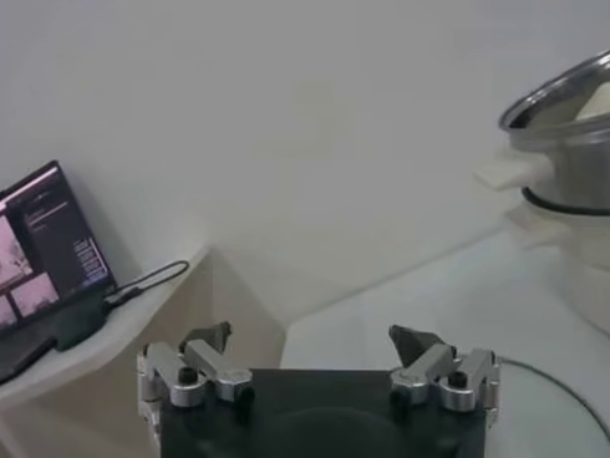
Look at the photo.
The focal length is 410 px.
Q1. How much does the handle near (519, 169) measure along its longest side? Answer in a sentence.
A1. I'd put the handle near (519, 169) at 6.4 cm.

Q2. How far apart are the laptop near (15, 257) and the handle near (519, 169) in real space, point to point? Tell me briefly.
A2. Close to 84.5 cm.

Q3. Ranking the handle near (519, 169) and the laptop near (15, 257) by distance from the camera, which comes out farther? Answer in a sentence.
A3. It's the laptop.

